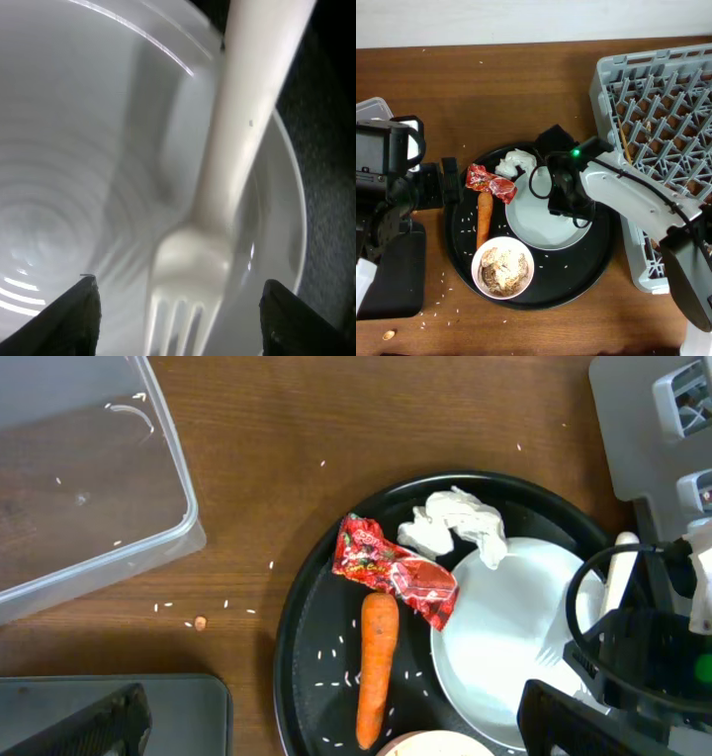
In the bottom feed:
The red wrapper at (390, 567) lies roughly 0.24 m from the fingertips.
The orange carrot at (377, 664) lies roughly 0.23 m from the fingertips.
